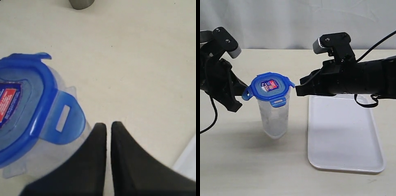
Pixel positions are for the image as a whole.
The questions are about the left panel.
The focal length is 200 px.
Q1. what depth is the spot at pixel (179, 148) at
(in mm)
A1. 274 millimeters or so.

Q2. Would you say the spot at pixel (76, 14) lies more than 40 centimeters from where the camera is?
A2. Yes.

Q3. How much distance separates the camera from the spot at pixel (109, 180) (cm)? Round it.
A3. Roughly 28 centimeters.

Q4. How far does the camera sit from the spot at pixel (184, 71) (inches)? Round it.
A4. Roughly 13 inches from the viewpoint.

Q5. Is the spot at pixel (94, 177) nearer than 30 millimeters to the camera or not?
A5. No.

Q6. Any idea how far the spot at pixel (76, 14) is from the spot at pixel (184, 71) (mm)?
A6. Around 303 millimeters, point to point.

